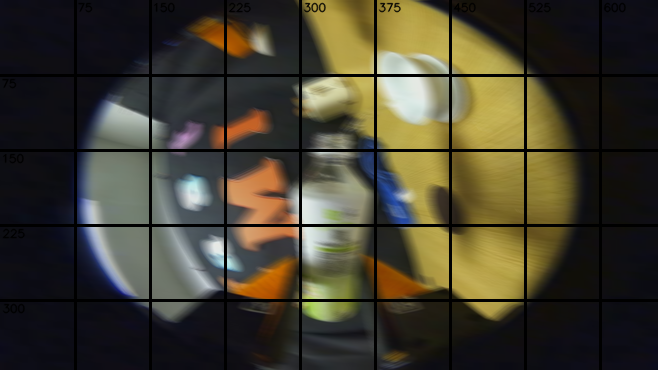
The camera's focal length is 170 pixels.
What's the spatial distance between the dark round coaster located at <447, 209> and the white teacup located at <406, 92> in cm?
Just about 20.8 cm.
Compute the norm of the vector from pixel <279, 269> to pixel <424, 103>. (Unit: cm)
Somewhere around 18.7 cm.
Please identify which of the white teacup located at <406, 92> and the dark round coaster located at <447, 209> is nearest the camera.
I'd say the white teacup.
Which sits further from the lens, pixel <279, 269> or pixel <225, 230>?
Pixel <225, 230> is the more distant one.
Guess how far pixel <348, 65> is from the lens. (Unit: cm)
Somewhere near 33.0 cm.
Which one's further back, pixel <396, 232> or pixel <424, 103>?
Pixel <396, 232> is further away.
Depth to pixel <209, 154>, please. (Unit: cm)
Its depth is about 71.0 cm.
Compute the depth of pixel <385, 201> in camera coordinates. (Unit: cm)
Somewhere near 60.7 cm.
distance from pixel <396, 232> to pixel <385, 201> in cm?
14.7 cm or so.
